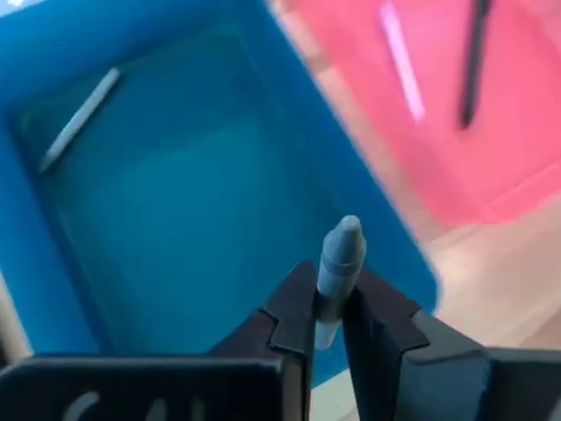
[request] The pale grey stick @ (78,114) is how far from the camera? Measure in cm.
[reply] 27 cm
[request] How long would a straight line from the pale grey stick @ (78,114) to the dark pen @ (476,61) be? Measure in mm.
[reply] 293 mm
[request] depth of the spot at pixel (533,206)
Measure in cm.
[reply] 26 cm
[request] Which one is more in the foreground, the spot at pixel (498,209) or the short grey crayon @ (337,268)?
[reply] the short grey crayon @ (337,268)
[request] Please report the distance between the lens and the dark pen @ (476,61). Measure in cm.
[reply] 28 cm
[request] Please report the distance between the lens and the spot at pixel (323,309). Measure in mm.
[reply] 87 mm
